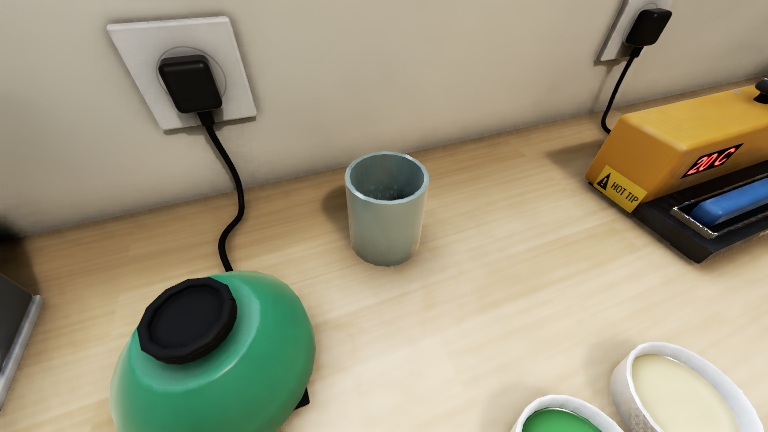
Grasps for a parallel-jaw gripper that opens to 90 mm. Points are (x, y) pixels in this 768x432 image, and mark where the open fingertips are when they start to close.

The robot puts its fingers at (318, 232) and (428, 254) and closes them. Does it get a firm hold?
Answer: No

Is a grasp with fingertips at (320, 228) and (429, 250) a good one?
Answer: No

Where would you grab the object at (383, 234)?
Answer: [[335, 200], [436, 203]]

